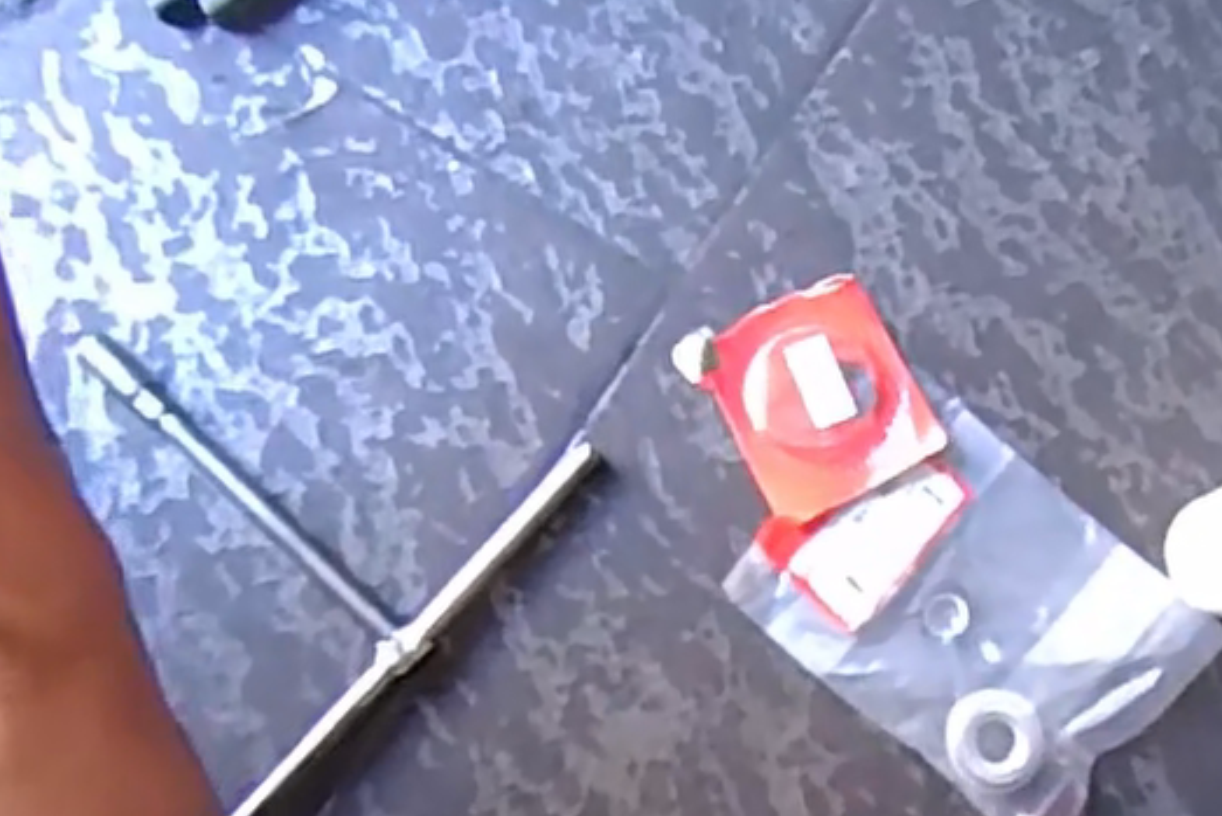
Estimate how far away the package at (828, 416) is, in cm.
55.3
